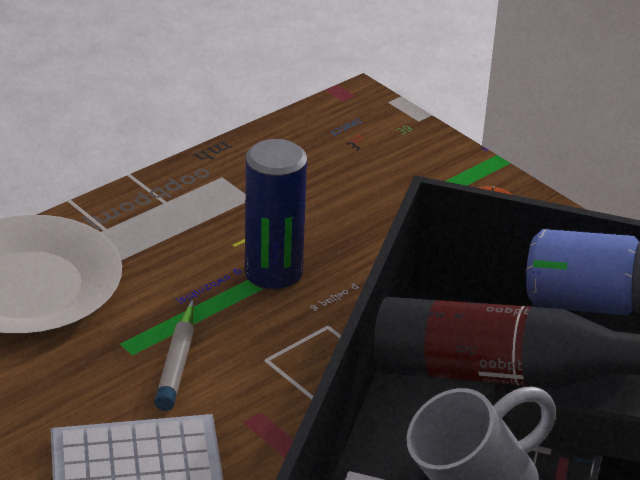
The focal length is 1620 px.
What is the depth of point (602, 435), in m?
1.197
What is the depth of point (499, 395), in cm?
122.2
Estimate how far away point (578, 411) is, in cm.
119.7
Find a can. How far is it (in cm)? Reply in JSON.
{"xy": [275, 213], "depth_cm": 140.4}
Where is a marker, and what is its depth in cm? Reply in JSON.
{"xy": [175, 361], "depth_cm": 135.5}
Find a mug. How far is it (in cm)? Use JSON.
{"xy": [465, 428], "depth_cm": 115.4}
